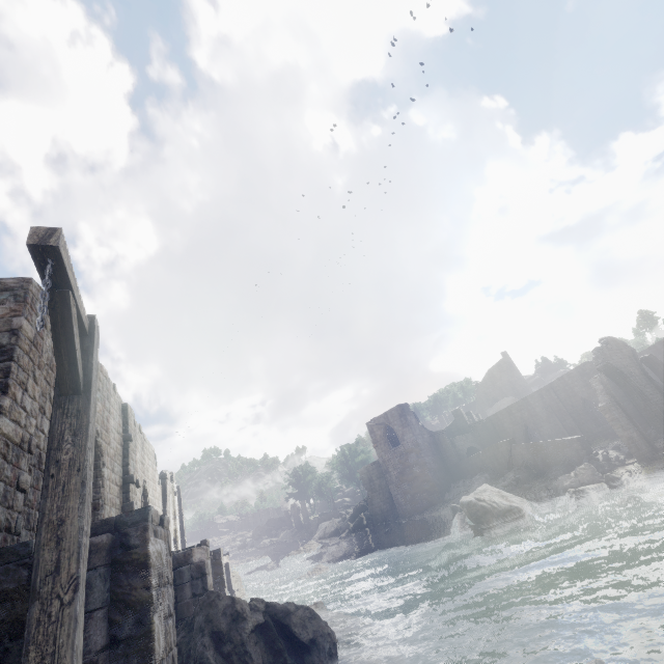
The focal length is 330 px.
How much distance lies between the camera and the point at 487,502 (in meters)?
20.6

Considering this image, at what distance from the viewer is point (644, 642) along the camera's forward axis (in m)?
7.30

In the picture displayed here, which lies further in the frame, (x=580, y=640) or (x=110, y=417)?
(x=110, y=417)

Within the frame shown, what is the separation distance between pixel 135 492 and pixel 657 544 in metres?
21.9

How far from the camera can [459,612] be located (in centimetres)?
1316

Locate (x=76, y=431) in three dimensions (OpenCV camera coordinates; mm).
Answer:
(-2240, 868, 2908)

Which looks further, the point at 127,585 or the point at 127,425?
the point at 127,425

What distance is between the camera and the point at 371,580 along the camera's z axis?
78.5 feet

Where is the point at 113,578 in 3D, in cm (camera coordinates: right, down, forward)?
(-344, 388, 522)

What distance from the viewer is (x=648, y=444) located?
68.8 ft

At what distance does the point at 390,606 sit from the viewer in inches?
645

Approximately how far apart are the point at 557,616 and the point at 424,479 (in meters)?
27.1

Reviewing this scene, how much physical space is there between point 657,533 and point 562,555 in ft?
12.9

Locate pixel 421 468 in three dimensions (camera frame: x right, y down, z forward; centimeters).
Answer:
(1003, 1524, 3709)

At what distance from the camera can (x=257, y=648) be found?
8.28 metres

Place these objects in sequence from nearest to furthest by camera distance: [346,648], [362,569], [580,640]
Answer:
[580,640] < [346,648] < [362,569]

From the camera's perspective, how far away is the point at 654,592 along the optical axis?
1030 cm

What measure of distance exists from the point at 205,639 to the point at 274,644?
1.74 m

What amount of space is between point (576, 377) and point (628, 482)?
54.5ft

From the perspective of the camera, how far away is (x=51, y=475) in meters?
2.67

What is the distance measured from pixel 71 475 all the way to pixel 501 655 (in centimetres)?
1165

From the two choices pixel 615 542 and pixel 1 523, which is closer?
pixel 1 523

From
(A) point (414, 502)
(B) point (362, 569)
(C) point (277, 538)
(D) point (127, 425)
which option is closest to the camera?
(D) point (127, 425)
